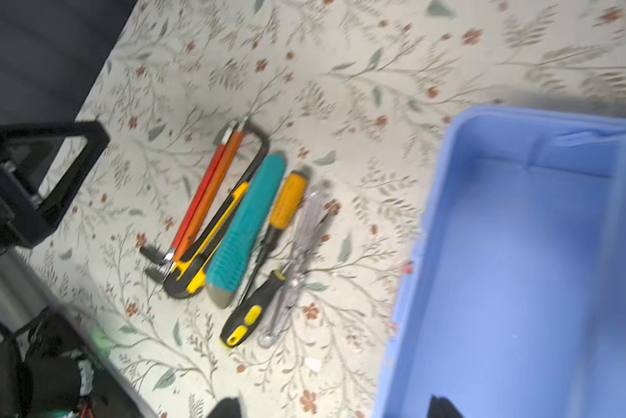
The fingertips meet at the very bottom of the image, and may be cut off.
Query: How far into the scene is the orange handle at 227,156, counting from the camera?
Result: The range from the camera to the orange handle at 227,156 is 15.7 inches.
Query: My fingers vs the orange handle at 227,156: how far apart, left to right?
Result: To line the gripper up with the orange handle at 227,156, it needs to move 4.7 inches to the left.
